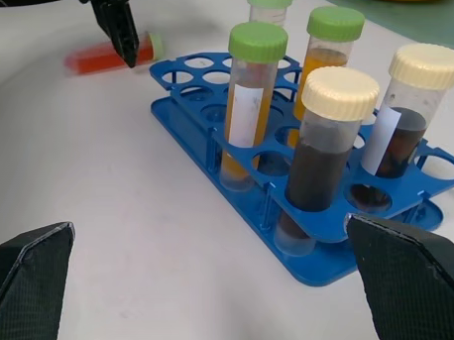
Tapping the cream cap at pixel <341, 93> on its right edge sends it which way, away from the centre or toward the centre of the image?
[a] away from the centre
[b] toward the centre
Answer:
b
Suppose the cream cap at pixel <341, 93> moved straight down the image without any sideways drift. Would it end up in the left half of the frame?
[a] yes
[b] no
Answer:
b
